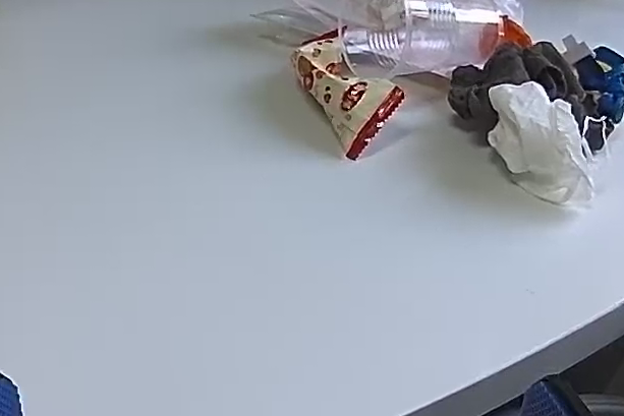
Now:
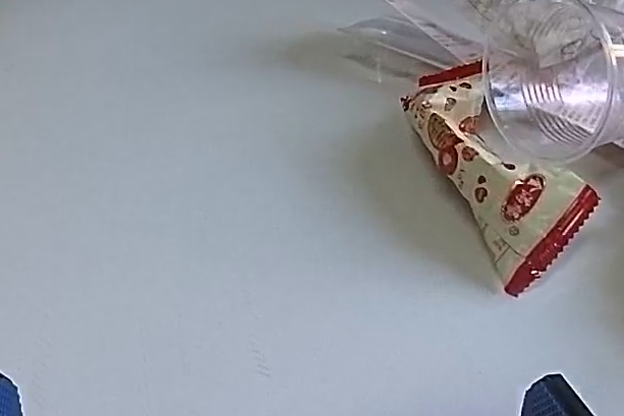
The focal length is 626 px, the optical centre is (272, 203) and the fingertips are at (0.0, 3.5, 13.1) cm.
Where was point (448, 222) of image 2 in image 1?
[313, 123]
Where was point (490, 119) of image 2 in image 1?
[345, 61]
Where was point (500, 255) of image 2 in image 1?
[342, 134]
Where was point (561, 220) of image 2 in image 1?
[379, 108]
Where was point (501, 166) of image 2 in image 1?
[340, 79]
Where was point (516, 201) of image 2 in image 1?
[348, 98]
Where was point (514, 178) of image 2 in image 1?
[347, 84]
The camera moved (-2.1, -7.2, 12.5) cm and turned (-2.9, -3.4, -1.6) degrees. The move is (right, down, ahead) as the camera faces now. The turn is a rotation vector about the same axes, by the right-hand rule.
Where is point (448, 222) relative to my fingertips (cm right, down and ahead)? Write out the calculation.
In image 1: (313, 123)
Lens distortion: small
With the camera's turn undone = (313, 123) rotated by (2.9, 3.4, 1.6) degrees = (354, 92)
Disparity in y = 92 − 222 = -130 px
Pixels from centre = 92 − 203 = -111 px
Depth = (focal length × move down − pixels from centre × move ahead) ÷ disparity = (626 × (-7.2) − (-111) × 12.5) ÷ (-130) = (-4507.2 − (-1387.5)) ÷ (-130) = -3119.7 ÷ (-130) = 24.0 cm
Right of the camera ≈ 6.9 cm
Down from the camera ≈ 0.8 cm
Offset = (right, down, depth) − fingertips = (6.9, 0.8, 24.0) − (0.0, 3.5, 13.1) = (6.9, -2.7, 10.9) cm
Between the fingers? no
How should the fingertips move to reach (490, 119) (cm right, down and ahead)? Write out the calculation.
In image 1: (345, 61)
Lens distortion: too large to triangulate
Depth ≈ 25.9 cm
Right of the camera ≈ 9.5 cm
Down from the camera ≈ -3.6 cm
Offset = (right, down, depth) − fingertips = (9.5, -3.6, 25.9) − (0.0, 3.5, 13.1) = (9.5, -7.1, 12.8) cm
Between the fingers? no
